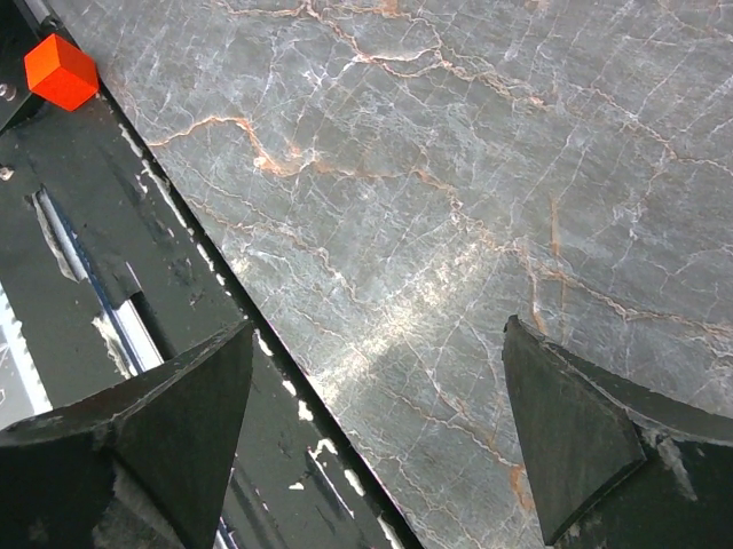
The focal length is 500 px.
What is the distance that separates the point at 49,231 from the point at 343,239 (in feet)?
0.591

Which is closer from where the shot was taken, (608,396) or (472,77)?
(608,396)

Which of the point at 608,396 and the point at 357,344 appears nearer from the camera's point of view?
the point at 608,396

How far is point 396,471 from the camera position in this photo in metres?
0.181

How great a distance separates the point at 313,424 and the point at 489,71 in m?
0.159

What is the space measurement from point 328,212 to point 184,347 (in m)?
0.092

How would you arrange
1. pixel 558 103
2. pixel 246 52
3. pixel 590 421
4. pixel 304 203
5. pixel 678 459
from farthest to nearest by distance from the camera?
1. pixel 246 52
2. pixel 304 203
3. pixel 558 103
4. pixel 590 421
5. pixel 678 459

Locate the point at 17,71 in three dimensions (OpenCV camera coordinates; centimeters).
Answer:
(-21.7, -12.7, 31.3)

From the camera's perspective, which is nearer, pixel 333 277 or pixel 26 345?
pixel 333 277

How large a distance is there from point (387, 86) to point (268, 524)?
0.189 meters

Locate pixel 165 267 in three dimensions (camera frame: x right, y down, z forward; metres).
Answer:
(-0.098, -0.004, 0.246)

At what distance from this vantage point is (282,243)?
0.222 meters

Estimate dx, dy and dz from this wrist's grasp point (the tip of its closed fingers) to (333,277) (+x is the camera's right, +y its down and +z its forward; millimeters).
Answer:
(-17, -16, 58)

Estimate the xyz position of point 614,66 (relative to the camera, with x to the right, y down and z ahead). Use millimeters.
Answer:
(92, -77, 179)

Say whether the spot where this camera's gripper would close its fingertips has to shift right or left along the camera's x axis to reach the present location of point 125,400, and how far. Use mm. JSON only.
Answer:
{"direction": "left", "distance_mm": 46}

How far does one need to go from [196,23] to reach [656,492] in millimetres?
299

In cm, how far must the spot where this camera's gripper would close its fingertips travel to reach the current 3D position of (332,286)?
6.2

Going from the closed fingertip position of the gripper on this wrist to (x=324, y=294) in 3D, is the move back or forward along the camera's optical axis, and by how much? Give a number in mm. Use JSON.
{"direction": "forward", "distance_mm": 58}

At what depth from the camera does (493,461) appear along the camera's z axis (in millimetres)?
169

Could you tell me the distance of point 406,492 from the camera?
178 millimetres

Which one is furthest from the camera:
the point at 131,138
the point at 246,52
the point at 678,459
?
the point at 131,138

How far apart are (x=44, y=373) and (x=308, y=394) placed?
15.3 centimetres

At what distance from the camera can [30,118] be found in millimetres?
311

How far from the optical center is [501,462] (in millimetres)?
168

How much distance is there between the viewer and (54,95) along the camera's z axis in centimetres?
28.6

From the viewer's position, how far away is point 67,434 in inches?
2.72

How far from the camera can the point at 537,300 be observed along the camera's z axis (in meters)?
0.173
